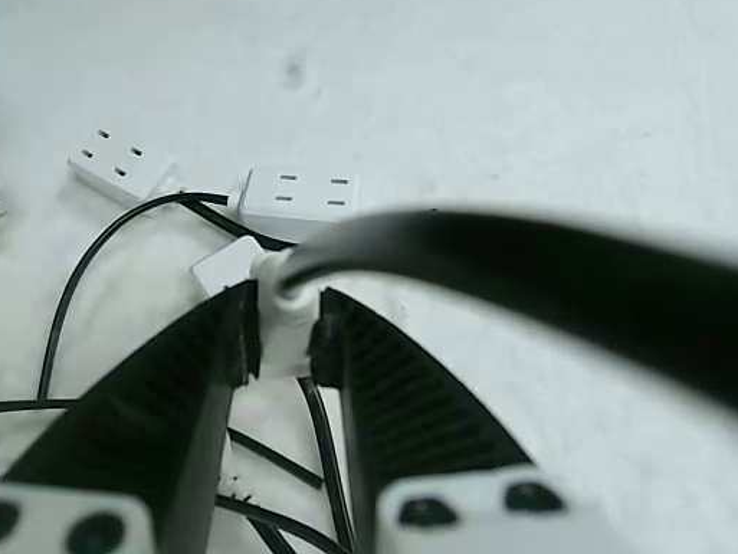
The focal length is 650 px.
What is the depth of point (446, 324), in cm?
24.6
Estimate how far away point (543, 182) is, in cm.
28.2
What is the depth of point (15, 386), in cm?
25.3
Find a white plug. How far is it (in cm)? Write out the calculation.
Location: (288, 205)
Opposite edges: (239, 205), (358, 205)
Size in the image = 358 - 239 = 119 px
True size ≈ 5.0 cm
Depth = focal length · true size / size in the image = 650 · 5.0 / 119 = 27.3 cm
